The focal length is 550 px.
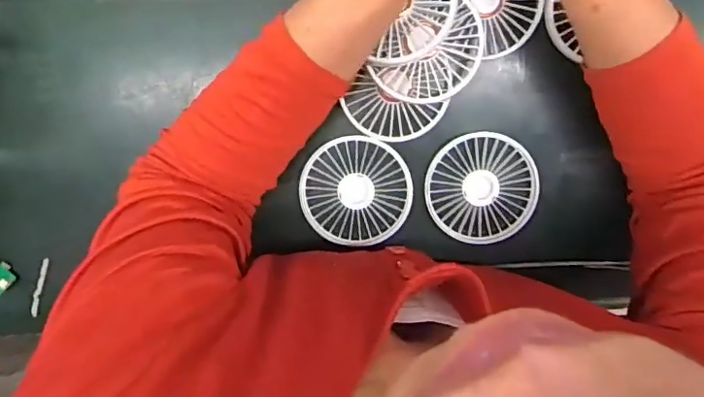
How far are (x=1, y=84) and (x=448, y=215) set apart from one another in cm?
37.8

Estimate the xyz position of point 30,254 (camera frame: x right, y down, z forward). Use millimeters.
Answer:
(-271, 47, 465)

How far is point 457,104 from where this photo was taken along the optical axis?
1.427 ft

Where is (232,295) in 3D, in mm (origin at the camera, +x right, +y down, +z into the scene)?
(-62, 50, 286)

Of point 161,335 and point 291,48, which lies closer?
point 161,335

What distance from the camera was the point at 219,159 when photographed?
1.133 feet

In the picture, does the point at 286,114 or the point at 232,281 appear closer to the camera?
the point at 232,281

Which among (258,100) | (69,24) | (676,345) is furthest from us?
(69,24)

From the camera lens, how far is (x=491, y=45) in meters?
0.420

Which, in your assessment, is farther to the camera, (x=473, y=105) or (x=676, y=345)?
(x=473, y=105)

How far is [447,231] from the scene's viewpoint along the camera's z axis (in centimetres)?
44.9

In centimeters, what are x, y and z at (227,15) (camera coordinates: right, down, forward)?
(-9.9, -14.6, 43.5)

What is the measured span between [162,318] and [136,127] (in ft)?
0.819

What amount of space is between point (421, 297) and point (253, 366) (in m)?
0.144

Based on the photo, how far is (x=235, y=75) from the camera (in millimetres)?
339

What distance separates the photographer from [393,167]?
0.441 meters

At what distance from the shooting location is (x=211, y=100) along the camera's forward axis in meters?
0.348

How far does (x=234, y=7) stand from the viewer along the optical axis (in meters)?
0.433

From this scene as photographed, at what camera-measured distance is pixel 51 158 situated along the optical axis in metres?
0.453

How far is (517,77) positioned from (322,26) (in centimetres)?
19.6

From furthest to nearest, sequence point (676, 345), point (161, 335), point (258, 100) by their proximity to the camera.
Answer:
point (258, 100) → point (676, 345) → point (161, 335)

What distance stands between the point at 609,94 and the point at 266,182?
9.69 inches
